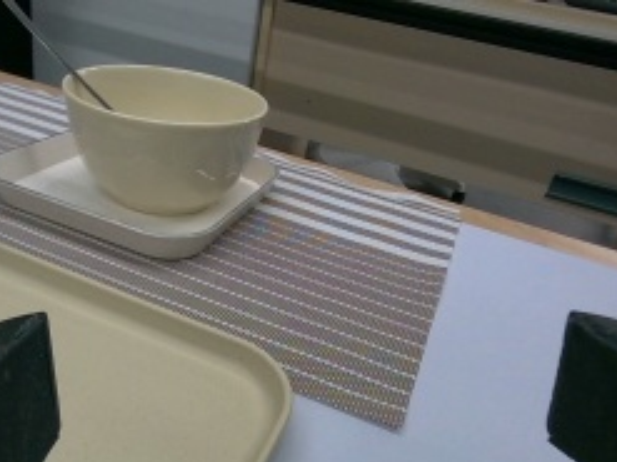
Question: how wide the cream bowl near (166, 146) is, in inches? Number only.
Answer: 4.0

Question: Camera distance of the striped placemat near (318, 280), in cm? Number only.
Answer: 30.1

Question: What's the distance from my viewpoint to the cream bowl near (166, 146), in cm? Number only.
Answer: 28.3

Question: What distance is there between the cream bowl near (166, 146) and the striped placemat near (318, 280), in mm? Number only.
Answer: 109

